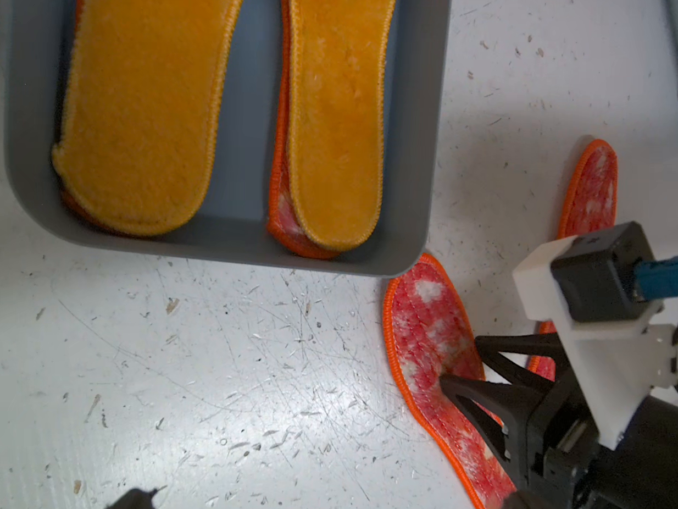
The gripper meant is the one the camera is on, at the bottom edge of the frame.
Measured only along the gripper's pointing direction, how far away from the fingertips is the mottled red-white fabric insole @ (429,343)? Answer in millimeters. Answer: 157 millimeters.
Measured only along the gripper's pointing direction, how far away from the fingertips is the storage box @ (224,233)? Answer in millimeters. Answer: 129 millimeters.
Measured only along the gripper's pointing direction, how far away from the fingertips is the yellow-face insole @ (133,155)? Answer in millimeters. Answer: 110 millimeters.
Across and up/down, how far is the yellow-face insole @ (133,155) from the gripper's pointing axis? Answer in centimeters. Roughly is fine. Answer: Left 9 centimeters, up 7 centimeters.
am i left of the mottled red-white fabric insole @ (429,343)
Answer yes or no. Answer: Yes.
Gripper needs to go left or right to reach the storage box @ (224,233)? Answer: Left.
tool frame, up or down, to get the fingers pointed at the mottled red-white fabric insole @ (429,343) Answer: Down.
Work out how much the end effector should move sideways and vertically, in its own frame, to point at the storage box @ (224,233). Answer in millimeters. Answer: Left 57 millimeters, up 28 millimeters.
